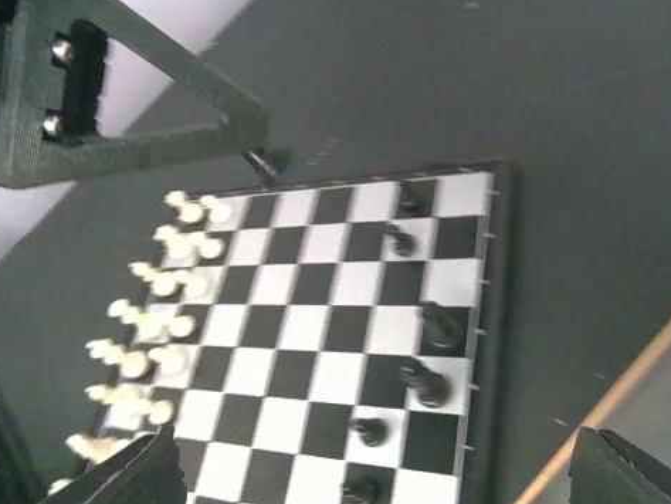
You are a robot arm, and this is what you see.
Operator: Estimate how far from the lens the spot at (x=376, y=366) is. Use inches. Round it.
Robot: About 13 in from the camera.
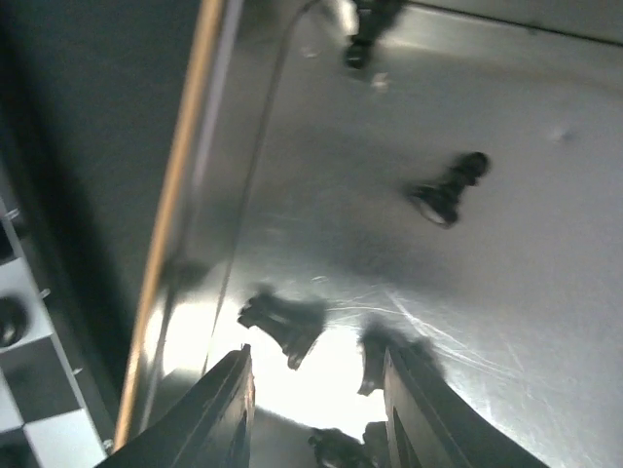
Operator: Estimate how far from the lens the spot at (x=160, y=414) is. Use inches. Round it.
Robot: About 4 in from the camera.
